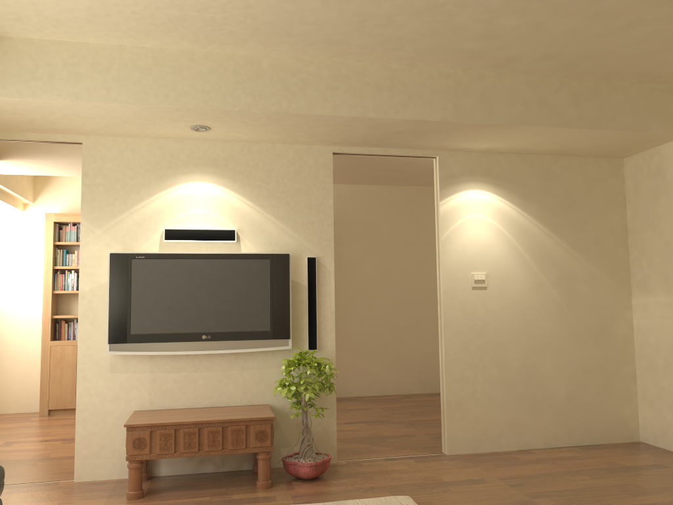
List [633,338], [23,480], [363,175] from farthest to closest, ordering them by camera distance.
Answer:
1. [363,175]
2. [633,338]
3. [23,480]

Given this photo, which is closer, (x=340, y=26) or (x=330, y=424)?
(x=340, y=26)

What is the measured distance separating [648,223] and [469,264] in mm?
1657

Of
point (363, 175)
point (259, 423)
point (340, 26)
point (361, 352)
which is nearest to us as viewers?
point (340, 26)

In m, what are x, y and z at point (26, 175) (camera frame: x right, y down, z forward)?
(-3.79, -0.94, 7.13)

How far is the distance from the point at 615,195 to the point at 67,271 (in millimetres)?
6268

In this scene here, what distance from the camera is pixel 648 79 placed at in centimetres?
459

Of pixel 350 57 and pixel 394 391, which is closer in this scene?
pixel 350 57

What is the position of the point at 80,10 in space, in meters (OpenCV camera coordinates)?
(-1.50, -1.41, 3.40)

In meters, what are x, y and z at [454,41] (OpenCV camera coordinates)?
(0.79, -1.40, 3.88)

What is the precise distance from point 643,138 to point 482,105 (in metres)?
1.53

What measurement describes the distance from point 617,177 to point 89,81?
180 inches

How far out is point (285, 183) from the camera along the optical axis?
15.8 feet

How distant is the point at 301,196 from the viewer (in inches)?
190

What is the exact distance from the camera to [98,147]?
4.52 metres

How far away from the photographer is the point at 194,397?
177 inches

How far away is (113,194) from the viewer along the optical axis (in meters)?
4.51

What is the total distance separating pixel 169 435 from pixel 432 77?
124 inches

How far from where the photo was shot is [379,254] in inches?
327

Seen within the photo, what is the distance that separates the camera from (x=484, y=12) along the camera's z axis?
3.49 metres

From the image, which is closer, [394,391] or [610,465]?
[610,465]

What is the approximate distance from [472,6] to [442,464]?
10.9ft

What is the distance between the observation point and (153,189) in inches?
180
